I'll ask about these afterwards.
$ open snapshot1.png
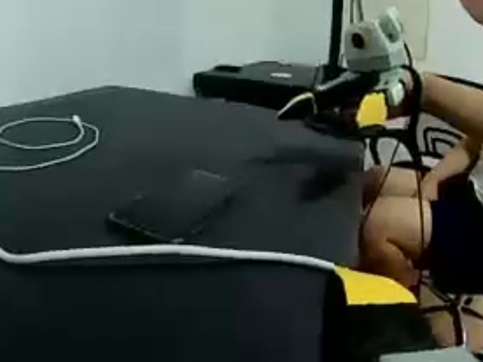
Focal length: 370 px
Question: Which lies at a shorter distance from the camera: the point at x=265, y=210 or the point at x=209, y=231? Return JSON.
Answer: {"result": "point at x=209, y=231"}

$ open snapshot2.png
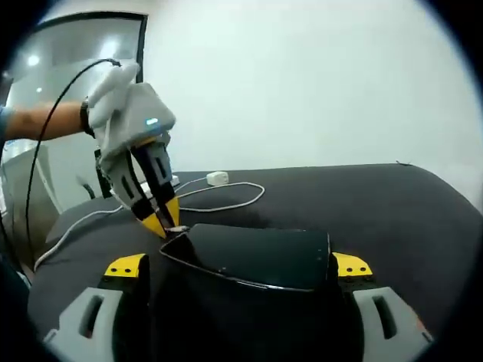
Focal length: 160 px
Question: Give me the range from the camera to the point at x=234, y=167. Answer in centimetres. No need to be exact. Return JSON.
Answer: {"result_cm": 63}

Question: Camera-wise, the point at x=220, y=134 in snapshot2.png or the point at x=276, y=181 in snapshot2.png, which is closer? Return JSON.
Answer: {"result": "point at x=276, y=181 in snapshot2.png"}

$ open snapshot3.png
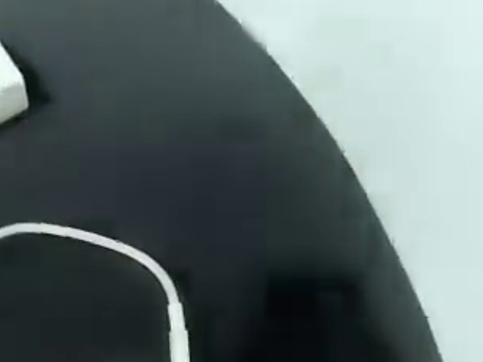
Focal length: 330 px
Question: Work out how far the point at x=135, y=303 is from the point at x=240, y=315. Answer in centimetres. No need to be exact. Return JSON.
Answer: {"result_cm": 5}

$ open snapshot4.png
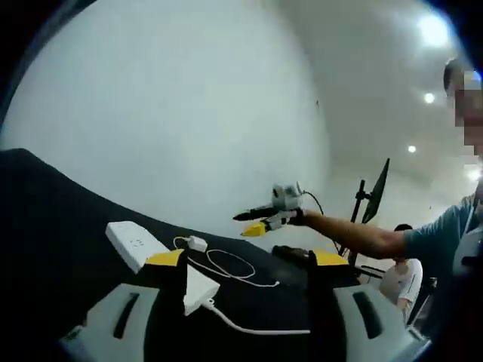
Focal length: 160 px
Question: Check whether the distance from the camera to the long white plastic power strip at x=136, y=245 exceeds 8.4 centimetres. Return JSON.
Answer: {"result": true}

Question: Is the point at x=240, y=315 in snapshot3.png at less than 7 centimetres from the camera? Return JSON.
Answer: {"result": false}

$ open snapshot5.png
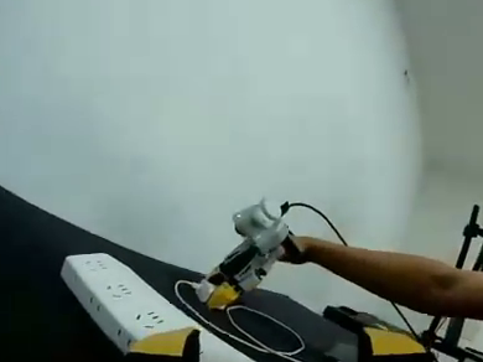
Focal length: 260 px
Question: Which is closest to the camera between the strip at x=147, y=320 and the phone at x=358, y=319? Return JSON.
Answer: {"result": "strip"}

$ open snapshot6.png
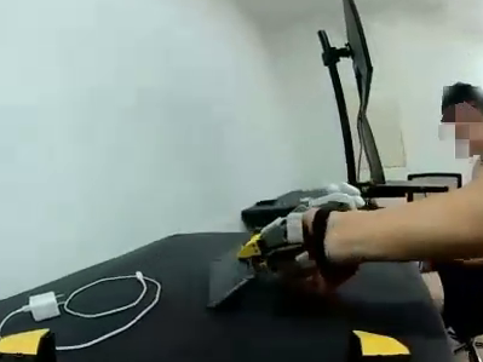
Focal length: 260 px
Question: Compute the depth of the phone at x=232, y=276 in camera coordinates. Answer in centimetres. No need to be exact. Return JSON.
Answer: {"result_cm": 35}

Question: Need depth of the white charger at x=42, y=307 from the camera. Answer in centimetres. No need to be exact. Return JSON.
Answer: {"result_cm": 24}

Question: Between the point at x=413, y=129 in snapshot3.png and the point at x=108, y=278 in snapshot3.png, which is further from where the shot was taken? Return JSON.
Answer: {"result": "point at x=413, y=129 in snapshot3.png"}

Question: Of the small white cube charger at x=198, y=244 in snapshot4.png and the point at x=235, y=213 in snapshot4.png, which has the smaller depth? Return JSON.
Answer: {"result": "small white cube charger at x=198, y=244 in snapshot4.png"}

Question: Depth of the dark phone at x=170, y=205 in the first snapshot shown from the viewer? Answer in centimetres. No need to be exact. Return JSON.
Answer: {"result_cm": 37}

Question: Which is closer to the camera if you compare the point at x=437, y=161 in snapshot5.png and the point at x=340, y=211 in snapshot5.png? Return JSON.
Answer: {"result": "point at x=340, y=211 in snapshot5.png"}

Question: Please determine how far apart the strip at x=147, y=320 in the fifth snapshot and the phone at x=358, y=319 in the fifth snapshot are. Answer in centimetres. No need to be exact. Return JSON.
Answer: {"result_cm": 141}

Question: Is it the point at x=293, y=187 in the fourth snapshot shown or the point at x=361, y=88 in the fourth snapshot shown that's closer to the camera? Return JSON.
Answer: {"result": "point at x=293, y=187 in the fourth snapshot shown"}

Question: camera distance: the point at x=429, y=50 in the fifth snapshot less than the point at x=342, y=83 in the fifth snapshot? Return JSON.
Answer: {"result": false}

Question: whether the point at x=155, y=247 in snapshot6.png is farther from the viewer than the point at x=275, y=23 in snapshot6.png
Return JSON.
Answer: {"result": false}

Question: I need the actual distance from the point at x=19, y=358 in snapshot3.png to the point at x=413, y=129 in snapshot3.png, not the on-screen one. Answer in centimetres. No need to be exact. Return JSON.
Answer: {"result_cm": 24}

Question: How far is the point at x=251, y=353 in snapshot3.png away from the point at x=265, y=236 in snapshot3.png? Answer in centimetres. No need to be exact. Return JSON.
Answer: {"result_cm": 6}

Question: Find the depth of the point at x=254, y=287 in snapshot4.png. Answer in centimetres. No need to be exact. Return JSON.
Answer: {"result_cm": 31}

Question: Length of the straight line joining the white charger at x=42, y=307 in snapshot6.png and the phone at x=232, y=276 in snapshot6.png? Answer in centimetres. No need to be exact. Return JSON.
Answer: {"result_cm": 28}

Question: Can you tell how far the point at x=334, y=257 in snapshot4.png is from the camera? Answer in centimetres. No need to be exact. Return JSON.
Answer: {"result_cm": 8}

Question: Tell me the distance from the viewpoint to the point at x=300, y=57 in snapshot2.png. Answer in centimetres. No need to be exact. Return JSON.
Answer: {"result_cm": 37}

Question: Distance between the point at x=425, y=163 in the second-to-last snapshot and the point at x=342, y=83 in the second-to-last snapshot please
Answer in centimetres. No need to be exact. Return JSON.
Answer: {"result_cm": 169}

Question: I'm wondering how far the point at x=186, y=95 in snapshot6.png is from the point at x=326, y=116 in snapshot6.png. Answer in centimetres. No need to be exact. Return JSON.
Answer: {"result_cm": 145}

